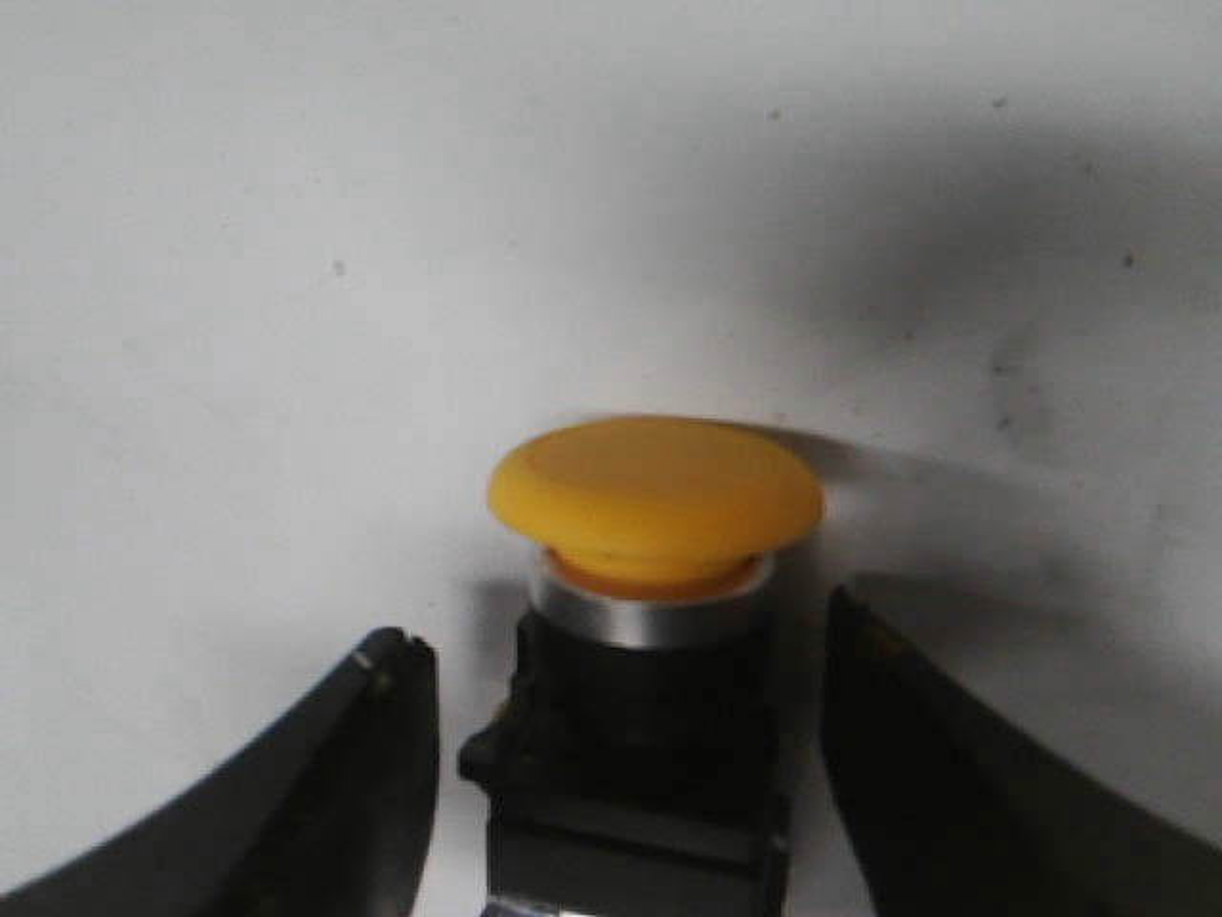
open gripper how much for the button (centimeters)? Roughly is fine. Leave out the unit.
4
